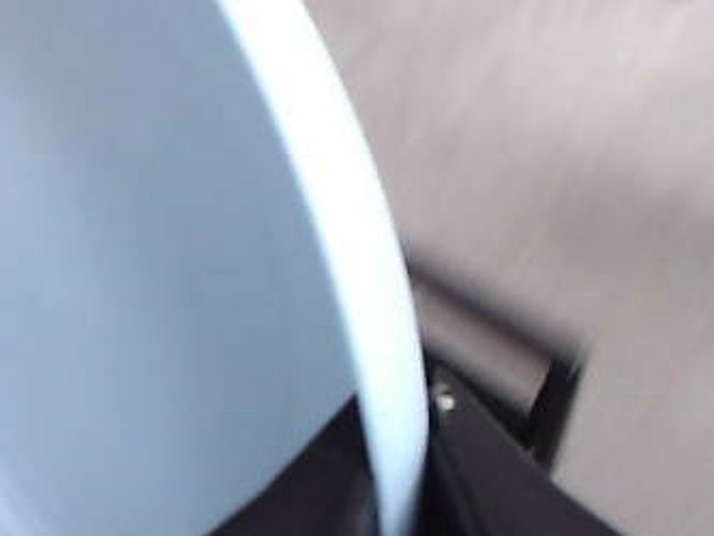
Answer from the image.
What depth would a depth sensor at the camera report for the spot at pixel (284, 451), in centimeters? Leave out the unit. 15.1
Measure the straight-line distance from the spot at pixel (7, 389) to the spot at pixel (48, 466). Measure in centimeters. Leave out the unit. 1.8
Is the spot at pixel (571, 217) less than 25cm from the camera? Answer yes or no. No.
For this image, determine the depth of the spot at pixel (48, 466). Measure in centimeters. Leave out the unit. 20.2
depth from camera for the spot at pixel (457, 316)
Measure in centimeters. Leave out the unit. 46.6
